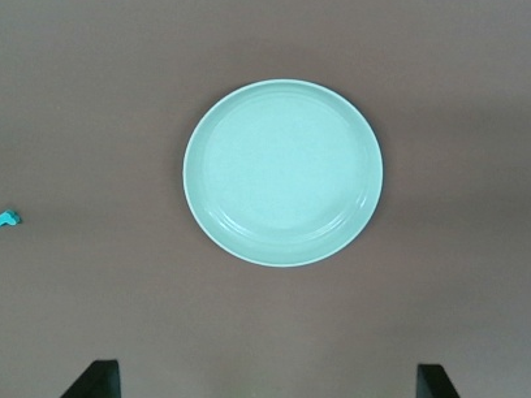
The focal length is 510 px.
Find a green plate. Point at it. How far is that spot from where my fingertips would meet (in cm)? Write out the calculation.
Where the fingertips would meet: pixel (273, 375), depth ~ 16.4 cm
Green plate: pixel (284, 172), depth ~ 52.1 cm
Forward = object depth - fingertip depth = 52.1 - 16.4 = 35.7 cm
Right of the fingertips ~ -1.2 cm
Down from the fingertips ~ -8.0 cm
Straight-line distance = sqrt(forward**2 + right**2 + down**2) = sqrt(35.7**2 + (-1.2)**2 + (-8.0)**2) = 36.6 cm
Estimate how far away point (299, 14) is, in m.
0.47
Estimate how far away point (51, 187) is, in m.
0.52
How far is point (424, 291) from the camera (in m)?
0.59
